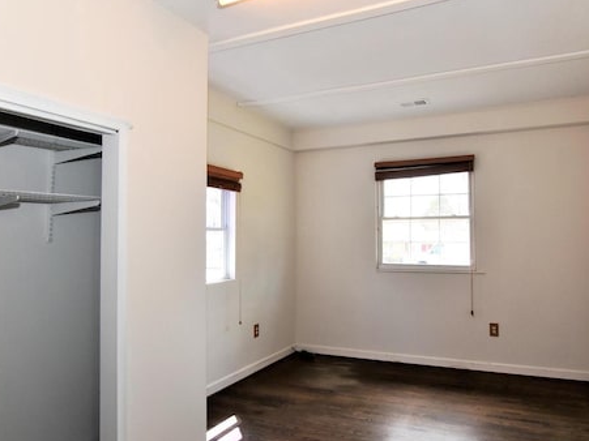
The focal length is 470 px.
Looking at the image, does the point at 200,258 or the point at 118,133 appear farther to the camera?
the point at 200,258

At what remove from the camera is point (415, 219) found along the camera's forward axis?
4872mm

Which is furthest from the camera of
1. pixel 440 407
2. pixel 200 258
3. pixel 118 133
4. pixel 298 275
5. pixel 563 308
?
pixel 298 275

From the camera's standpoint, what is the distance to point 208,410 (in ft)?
11.5

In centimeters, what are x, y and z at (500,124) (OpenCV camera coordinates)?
(195, -90, 445)

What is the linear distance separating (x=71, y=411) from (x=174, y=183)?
4.82 ft

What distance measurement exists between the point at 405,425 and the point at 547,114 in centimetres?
303

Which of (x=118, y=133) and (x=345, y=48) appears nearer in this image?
(x=118, y=133)

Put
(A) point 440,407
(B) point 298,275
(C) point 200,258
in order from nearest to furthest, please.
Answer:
(C) point 200,258 → (A) point 440,407 → (B) point 298,275

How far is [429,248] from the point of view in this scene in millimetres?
4814

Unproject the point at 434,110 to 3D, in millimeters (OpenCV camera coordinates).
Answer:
(1338, -1051, 4512)

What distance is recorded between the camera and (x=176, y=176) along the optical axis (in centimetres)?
251

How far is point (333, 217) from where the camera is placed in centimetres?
524

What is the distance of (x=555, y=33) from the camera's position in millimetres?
2833

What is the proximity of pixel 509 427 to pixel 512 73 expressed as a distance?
256cm

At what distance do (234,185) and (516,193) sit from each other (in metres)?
2.68

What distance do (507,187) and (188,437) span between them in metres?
3.63

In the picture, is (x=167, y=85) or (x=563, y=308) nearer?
(x=167, y=85)

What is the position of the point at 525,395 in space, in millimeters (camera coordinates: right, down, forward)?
(1906, 1448, 3773)

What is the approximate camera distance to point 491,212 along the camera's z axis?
4556 millimetres

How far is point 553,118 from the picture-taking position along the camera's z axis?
424cm

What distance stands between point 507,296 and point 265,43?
3.25 meters

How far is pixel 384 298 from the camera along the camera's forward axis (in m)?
4.97
